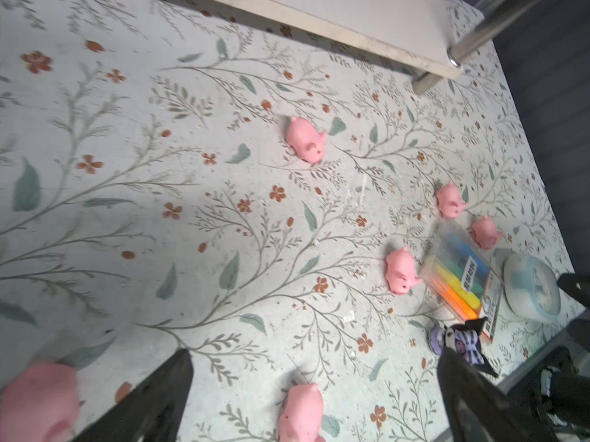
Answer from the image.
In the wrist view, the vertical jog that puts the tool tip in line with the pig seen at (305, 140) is 4 cm up.
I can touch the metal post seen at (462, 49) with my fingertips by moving 21 cm right, 13 cm up and 34 cm forward.
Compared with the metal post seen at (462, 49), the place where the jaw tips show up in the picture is lower.
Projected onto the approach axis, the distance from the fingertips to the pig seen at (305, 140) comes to 20 cm.
